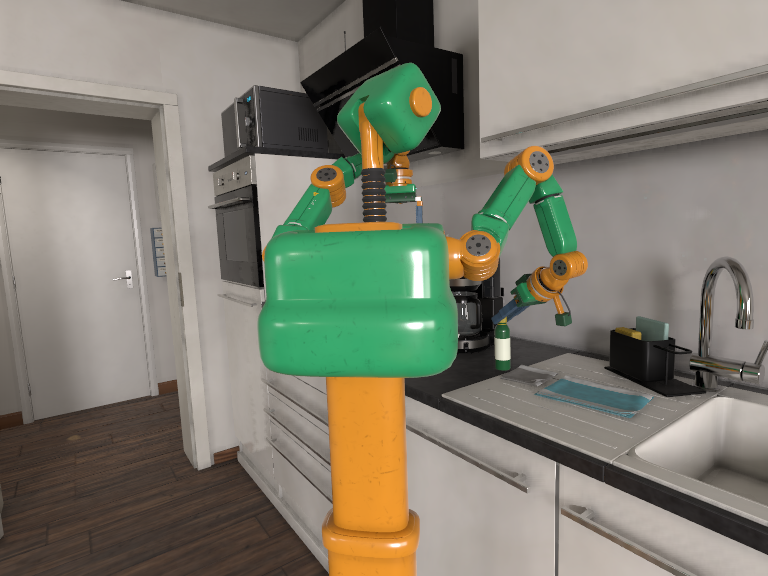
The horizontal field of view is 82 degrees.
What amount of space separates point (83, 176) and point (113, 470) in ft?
7.215

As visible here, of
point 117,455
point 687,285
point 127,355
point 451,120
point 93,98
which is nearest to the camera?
point 687,285

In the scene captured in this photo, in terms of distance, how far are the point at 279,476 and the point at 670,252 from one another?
1.787 metres

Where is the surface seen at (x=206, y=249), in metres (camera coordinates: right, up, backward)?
(-0.989, 0.214, -2.462)

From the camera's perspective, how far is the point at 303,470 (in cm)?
179.1

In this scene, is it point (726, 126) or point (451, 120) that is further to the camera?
point (451, 120)

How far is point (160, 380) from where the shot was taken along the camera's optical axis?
3.798 m

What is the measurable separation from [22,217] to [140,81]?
1.767 metres

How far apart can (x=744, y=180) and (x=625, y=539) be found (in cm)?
83.6

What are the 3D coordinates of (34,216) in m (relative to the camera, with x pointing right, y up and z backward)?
(-2.547, 0.521, -3.222)

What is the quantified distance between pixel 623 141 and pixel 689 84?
0.747 ft

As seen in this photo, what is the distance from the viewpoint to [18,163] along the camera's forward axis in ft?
10.325

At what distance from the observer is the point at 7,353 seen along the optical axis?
3191mm

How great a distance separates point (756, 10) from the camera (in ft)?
2.350

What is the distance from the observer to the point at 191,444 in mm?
2528

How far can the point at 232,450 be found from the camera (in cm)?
262.3

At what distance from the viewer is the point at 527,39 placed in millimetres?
1057

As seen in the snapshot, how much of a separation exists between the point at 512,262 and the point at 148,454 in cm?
250.3

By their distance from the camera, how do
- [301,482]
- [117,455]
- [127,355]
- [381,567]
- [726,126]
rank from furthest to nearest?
[127,355] → [117,455] → [301,482] → [726,126] → [381,567]

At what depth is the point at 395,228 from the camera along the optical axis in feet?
2.075

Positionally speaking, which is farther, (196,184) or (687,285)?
(196,184)

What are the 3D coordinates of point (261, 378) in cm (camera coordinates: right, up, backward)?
(-58.0, -42.9, -209.4)

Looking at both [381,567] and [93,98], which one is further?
[93,98]
